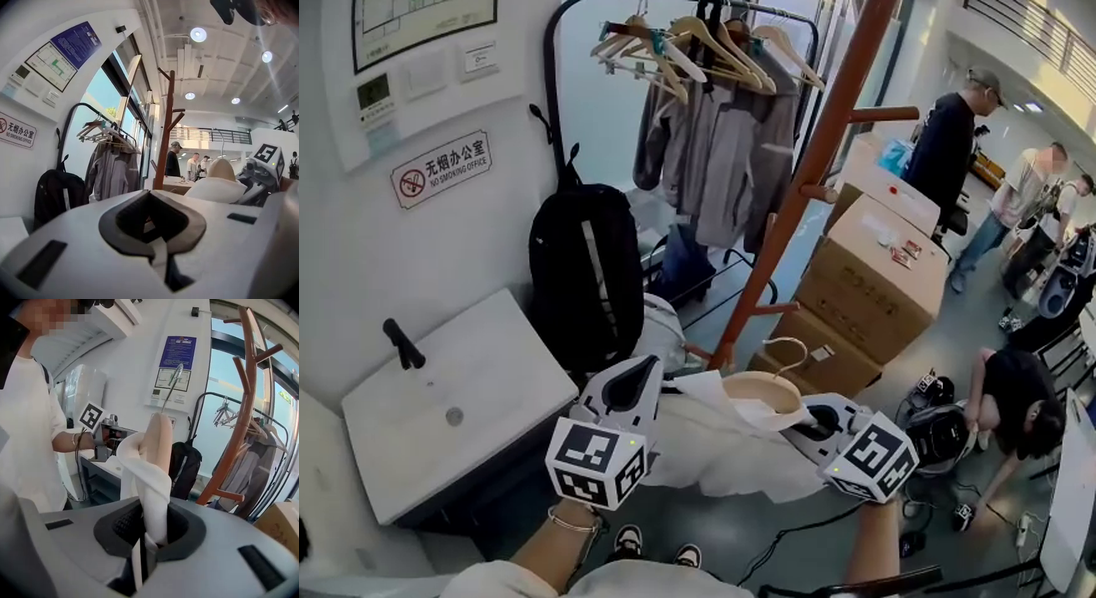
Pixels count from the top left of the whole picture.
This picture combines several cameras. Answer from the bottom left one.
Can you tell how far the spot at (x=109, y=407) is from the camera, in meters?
around 0.998 m

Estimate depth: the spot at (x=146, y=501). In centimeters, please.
around 8.2 cm

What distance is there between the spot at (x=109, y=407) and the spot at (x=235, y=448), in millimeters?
around 1206 mm

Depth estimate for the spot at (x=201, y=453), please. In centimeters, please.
around 96.9 cm

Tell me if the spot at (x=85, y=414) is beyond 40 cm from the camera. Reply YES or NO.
NO

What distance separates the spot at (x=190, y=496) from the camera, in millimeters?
around 1312 mm

